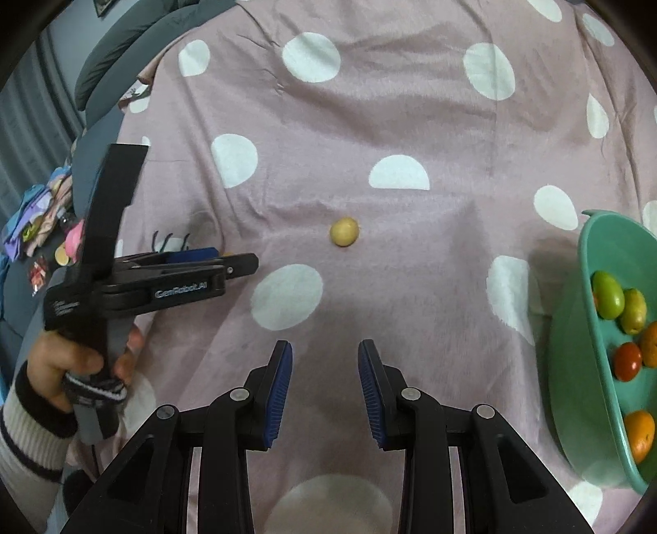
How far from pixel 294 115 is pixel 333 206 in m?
0.13

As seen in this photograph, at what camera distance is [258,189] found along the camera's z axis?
0.872 ft

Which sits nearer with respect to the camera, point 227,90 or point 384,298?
point 384,298

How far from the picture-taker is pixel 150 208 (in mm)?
263

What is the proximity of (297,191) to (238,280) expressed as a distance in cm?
11.3

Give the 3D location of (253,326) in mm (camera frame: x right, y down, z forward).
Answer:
(-63, 39, 210)

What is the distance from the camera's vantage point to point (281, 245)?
0.27 m

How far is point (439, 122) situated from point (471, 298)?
0.658 ft

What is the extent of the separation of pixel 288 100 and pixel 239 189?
12.6 cm

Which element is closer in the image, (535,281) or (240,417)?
(240,417)

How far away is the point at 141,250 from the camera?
0.27 m

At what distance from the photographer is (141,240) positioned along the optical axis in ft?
0.91

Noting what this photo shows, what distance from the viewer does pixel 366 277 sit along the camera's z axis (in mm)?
211

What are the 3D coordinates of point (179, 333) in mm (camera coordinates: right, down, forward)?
(-142, 50, 212)

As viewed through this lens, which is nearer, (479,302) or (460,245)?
(479,302)

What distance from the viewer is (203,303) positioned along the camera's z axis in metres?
0.24

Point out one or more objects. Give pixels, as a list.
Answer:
- bowl (591, 263)

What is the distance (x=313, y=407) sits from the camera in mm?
153
